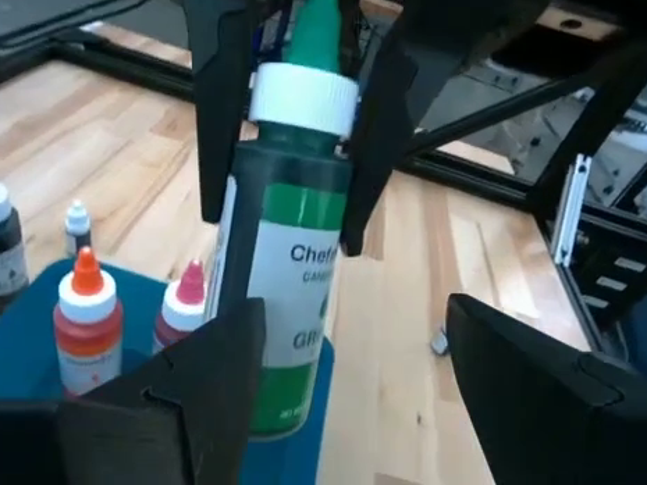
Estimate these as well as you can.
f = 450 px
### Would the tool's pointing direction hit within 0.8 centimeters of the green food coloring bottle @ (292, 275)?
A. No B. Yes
A

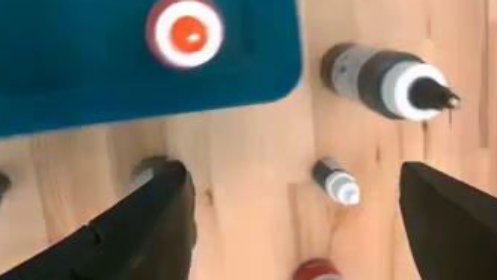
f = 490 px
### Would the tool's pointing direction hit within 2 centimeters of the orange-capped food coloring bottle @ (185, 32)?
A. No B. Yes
A

